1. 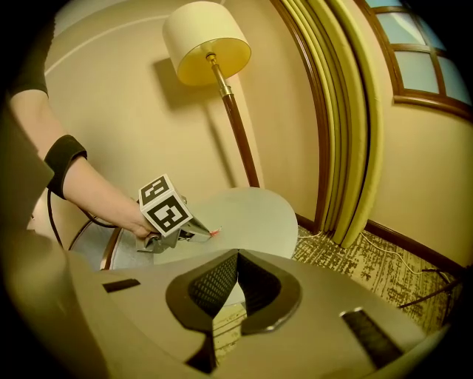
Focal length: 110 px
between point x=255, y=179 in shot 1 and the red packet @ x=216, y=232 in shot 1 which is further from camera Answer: point x=255, y=179 in shot 1
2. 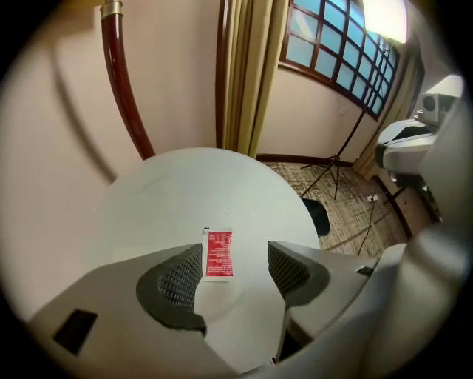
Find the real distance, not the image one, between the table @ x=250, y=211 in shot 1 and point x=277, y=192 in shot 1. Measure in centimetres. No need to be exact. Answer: 75
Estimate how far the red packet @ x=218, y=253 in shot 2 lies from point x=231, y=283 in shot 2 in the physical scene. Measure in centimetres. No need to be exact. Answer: 4
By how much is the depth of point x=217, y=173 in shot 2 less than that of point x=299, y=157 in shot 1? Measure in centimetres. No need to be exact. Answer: 42
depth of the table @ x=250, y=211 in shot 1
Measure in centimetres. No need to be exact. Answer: 37
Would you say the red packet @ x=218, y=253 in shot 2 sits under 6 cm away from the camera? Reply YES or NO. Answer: NO
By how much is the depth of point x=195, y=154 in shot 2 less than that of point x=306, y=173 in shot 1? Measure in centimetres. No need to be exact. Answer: 39
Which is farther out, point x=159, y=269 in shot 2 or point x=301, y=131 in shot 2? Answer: point x=301, y=131 in shot 2
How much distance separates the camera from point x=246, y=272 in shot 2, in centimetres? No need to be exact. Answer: 13
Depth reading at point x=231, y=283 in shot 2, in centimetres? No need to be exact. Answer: 12
